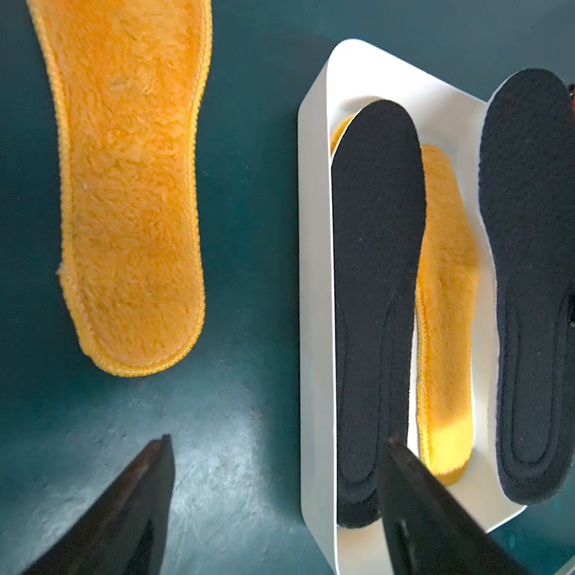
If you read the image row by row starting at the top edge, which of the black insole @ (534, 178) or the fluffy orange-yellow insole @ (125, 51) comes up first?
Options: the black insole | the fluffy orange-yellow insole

the fluffy orange-yellow insole

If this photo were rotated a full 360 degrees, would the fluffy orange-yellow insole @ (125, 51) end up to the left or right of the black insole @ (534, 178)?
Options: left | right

left

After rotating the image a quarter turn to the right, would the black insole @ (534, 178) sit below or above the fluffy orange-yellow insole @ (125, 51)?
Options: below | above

below

